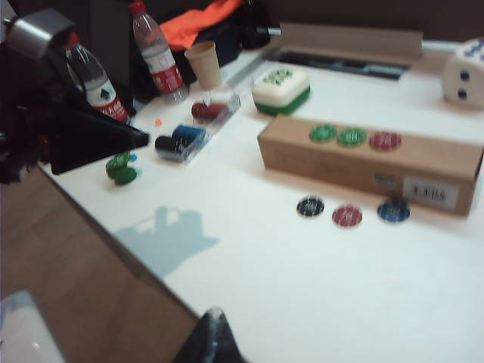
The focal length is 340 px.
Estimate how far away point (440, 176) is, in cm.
39.6
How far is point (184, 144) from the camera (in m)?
0.642
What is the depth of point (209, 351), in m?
0.084
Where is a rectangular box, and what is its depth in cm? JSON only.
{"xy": [431, 172], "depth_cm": 39.9}
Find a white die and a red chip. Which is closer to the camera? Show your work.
White die: at (463, 77), depth: about 53.6 cm
Red chip: at (346, 215), depth: about 46.1 cm
Depths: 46.1 < 53.6
Answer: red chip
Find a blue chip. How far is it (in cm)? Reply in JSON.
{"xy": [394, 211], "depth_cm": 44.6}
